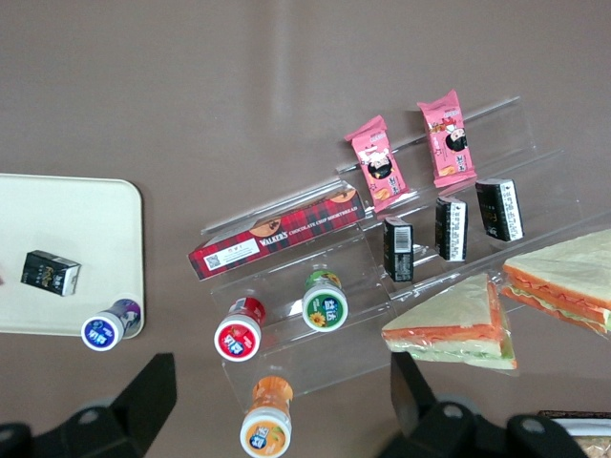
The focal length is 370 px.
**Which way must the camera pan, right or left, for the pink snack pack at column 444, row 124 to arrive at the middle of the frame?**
right

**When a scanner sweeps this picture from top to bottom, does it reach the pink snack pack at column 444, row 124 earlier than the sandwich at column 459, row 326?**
yes

